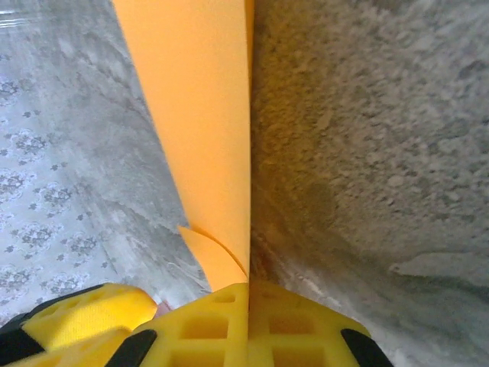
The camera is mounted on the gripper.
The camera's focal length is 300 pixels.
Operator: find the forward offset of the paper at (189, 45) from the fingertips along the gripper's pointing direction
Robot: 35 millimetres
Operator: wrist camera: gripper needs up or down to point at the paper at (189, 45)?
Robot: Up
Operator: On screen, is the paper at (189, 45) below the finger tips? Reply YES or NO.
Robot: NO
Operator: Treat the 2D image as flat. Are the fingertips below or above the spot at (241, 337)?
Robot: Above
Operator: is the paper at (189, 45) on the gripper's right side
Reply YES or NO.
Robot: NO
